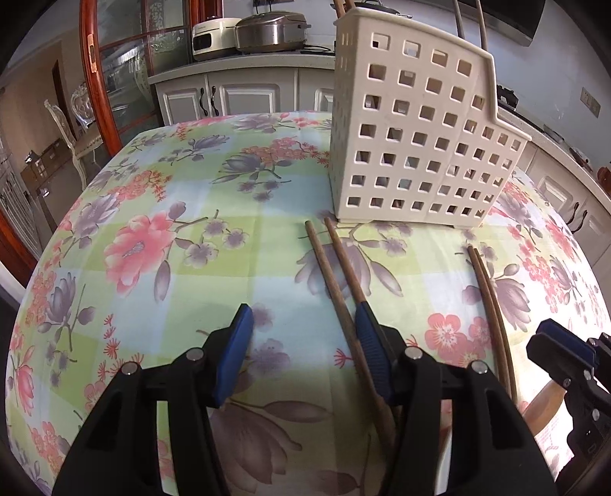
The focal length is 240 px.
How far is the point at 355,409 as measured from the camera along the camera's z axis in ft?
0.321

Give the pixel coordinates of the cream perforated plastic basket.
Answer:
(416,145)

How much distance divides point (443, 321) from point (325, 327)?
0.257ft

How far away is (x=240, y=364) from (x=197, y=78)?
3.278ft

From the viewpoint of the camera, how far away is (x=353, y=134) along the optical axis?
12.0 centimetres

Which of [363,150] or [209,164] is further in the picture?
[209,164]

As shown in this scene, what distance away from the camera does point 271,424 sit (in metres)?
0.093

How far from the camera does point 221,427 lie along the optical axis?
0.292ft

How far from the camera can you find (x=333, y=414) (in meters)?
0.096

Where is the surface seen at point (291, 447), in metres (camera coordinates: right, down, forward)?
(-0.006, 0.096, 0.085)

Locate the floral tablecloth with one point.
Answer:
(172,237)

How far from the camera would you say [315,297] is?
0.140 meters

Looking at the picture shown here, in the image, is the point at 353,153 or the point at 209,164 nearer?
the point at 353,153

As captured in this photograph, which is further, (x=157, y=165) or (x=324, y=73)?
(x=324, y=73)

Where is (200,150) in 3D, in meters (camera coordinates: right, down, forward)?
(-0.134, -0.130, 0.264)

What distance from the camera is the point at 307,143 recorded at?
27.0cm

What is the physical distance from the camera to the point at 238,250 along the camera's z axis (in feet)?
0.529

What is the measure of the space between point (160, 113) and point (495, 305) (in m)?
1.546

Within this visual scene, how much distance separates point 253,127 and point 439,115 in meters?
0.274
